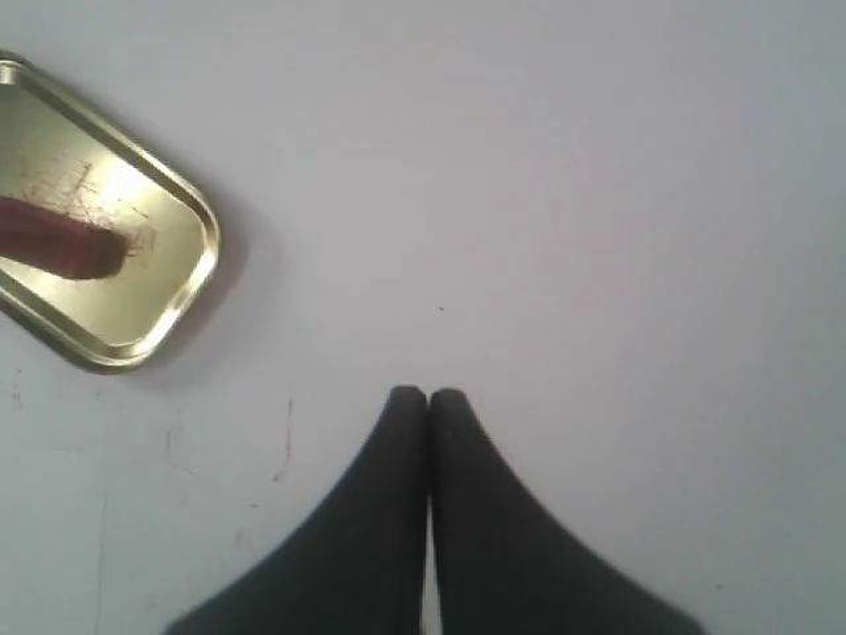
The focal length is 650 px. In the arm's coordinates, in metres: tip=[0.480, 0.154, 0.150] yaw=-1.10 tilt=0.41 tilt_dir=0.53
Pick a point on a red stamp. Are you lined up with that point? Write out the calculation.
Red stamp: pixel (60, 244)
Spot straight below the gripper: (427, 390)
Offset right in the image ≈ -0.147 m
Offset up in the image ≈ 0.056 m
Image right, in the arm's axes = (cos(yaw), sin(yaw)) = (cos(-1.10), sin(-1.10)) = (0.454, -0.891)
Image up, in the arm's axes = (-sin(yaw), cos(yaw)) = (0.891, 0.454)
Move = offset right × image right + offset up × image up = -0.147 × (0.454, -0.891) + 0.056 × (0.891, 0.454) = (-0.017, 0.156) m
New position = tip + move = (0.480, 0.154) + (-0.017, 0.156) = (0.463, 0.310) m
Distance to move = √((-0.017)² + 0.156²) = 0.157 m
Lined up (within 0.02 m)? 0.157 ≥ 0.02, so no
